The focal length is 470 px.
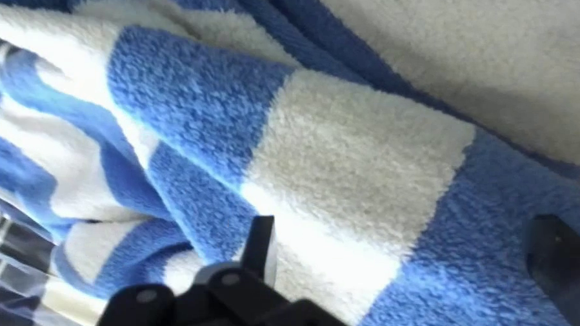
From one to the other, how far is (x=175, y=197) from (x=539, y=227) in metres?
0.18

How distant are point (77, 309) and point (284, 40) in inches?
19.54

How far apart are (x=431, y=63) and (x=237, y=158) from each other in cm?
9.4

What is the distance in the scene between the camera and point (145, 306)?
10.4cm

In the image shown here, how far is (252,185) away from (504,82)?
11.5 cm

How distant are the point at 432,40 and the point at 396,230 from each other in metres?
0.08

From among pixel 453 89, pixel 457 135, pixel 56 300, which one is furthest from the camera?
pixel 56 300

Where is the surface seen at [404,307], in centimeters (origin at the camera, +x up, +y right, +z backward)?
(-6.0, 4.7, -19.2)

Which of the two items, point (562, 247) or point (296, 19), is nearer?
point (562, 247)

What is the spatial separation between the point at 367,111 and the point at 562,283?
9.4cm

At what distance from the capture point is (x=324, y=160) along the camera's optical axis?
193 mm

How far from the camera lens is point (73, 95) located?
0.29 metres

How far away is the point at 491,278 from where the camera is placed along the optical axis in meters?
0.17

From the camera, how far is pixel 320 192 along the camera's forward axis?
193mm

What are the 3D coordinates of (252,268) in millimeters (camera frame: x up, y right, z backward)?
(-28, -10, -126)

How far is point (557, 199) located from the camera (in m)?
0.17

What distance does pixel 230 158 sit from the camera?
0.21 metres

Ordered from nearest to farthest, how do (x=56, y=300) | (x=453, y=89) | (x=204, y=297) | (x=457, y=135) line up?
(x=204, y=297)
(x=457, y=135)
(x=453, y=89)
(x=56, y=300)

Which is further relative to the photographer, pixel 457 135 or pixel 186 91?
pixel 186 91

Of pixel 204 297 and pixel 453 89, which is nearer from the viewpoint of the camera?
pixel 204 297

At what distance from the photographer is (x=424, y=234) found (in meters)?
0.18

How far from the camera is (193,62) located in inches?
8.25

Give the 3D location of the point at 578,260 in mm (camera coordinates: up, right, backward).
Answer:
(-27, 79, -125)
